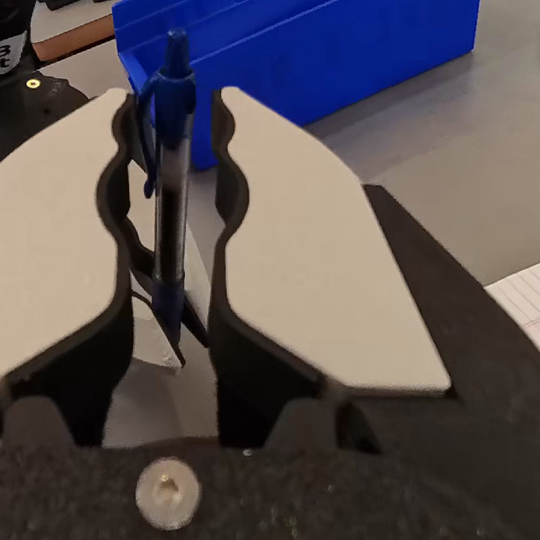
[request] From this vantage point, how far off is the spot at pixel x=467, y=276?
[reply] The spot at pixel x=467, y=276 is at a depth of 86 millimeters.
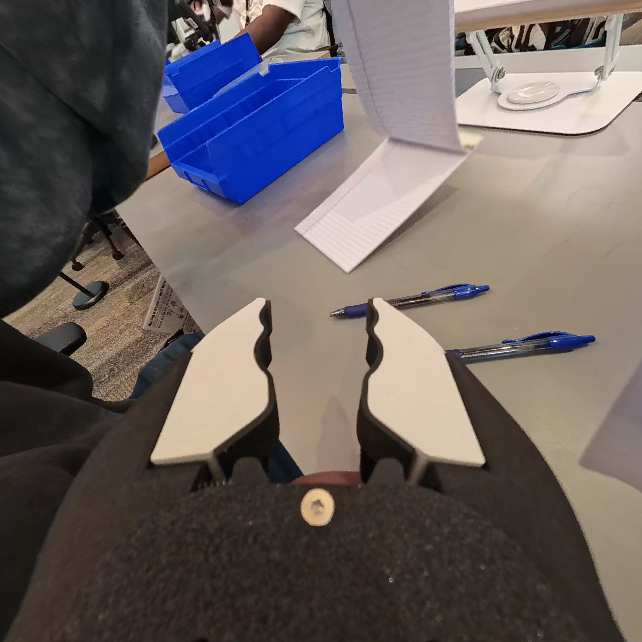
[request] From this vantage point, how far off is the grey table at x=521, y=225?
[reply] The grey table at x=521, y=225 is at a depth of 273 millimeters.
